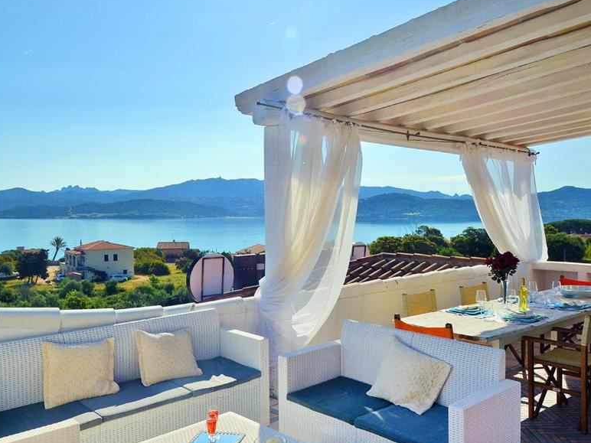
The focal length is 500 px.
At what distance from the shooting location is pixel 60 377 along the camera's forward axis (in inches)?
123

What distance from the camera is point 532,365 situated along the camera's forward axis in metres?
3.85

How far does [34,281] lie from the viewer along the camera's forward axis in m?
8.03

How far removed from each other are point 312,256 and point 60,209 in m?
8.66

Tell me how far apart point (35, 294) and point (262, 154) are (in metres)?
4.70

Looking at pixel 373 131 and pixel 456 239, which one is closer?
pixel 373 131

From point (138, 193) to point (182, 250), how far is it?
555cm

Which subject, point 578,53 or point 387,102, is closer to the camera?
point 578,53

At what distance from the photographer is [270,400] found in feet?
14.5

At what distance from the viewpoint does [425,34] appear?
312 centimetres

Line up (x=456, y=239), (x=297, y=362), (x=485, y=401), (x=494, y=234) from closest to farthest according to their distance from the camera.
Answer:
1. (x=485, y=401)
2. (x=297, y=362)
3. (x=494, y=234)
4. (x=456, y=239)

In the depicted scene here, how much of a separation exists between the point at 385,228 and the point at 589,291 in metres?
9.05

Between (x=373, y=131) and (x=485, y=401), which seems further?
(x=373, y=131)

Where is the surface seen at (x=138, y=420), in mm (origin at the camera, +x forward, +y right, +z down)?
(3070, -961, 1218)

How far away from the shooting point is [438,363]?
2.97 metres

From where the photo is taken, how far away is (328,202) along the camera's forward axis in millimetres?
4616

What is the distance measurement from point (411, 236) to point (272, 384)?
10662 mm

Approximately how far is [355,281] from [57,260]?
17.7 ft

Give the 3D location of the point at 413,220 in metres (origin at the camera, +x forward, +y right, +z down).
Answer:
(16.51, 3.95, -0.03)

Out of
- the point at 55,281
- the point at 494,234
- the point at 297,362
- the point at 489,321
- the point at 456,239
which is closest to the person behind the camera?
the point at 297,362

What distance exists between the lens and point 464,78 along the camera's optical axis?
12.2 ft

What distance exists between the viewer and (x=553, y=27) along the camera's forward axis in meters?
2.80

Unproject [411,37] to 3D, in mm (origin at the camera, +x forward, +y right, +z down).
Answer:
(3204, 750, -1190)
